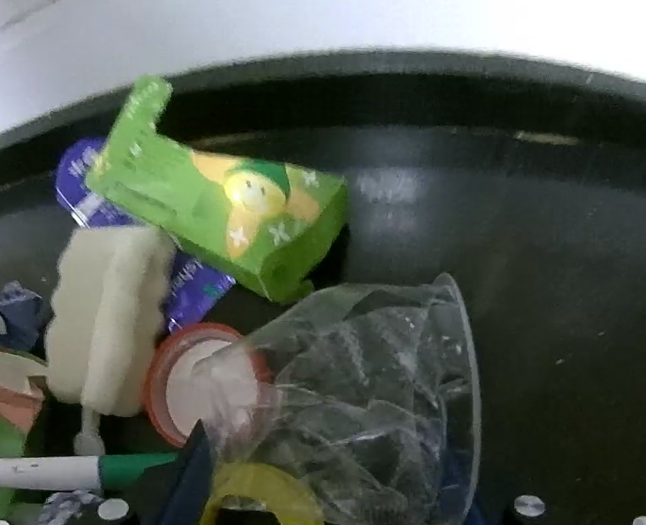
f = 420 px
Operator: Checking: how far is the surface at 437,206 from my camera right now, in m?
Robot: About 0.188m.
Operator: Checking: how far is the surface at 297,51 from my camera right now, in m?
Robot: About 0.190m.
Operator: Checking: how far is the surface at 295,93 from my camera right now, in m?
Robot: About 0.198m.
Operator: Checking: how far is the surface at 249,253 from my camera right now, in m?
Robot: About 0.155m.
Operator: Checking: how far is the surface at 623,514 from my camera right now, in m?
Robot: About 0.114m.
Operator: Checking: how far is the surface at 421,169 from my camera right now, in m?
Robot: About 0.199m.
